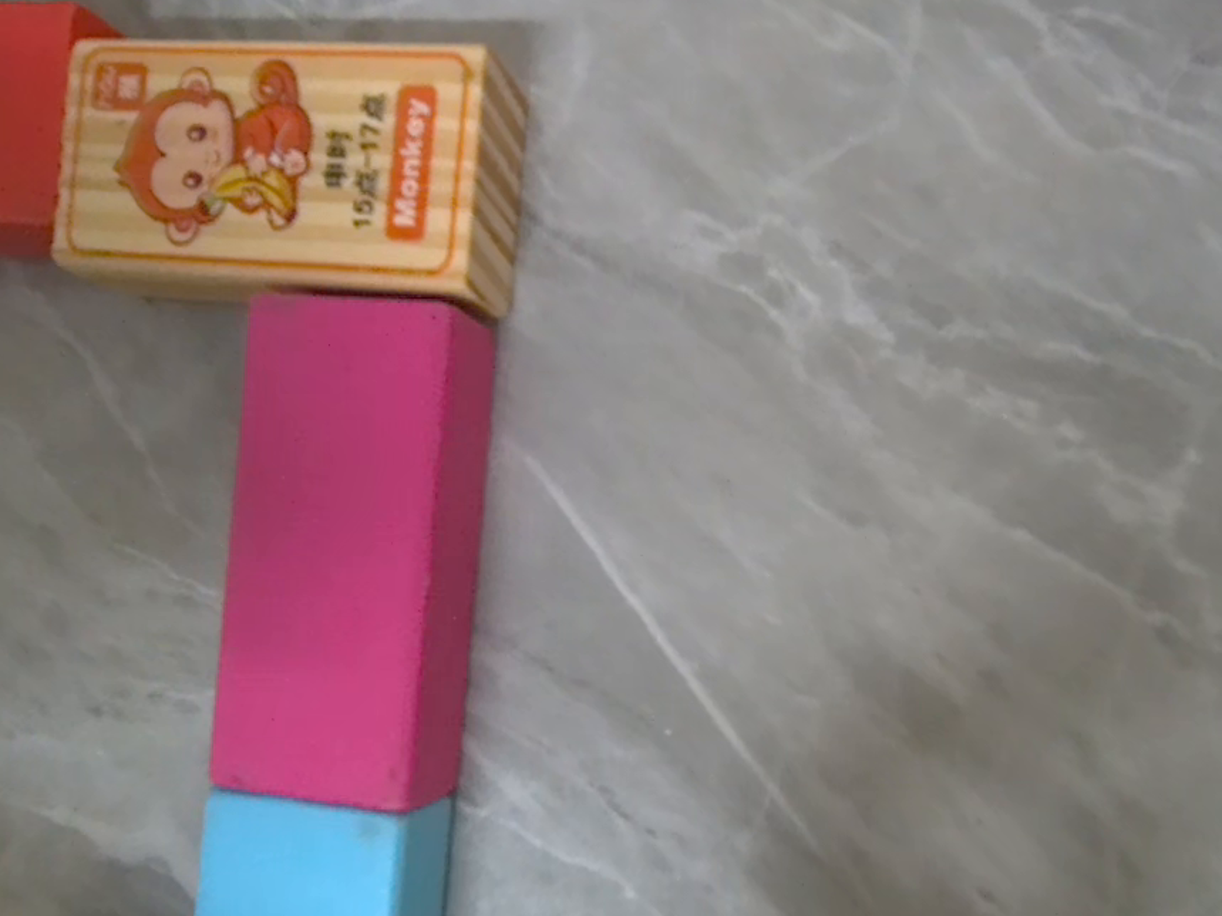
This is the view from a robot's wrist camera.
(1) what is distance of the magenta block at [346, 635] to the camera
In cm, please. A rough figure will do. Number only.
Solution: 12
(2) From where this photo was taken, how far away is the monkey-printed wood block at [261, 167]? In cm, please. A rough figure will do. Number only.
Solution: 13
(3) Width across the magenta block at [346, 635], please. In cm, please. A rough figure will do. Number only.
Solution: 3
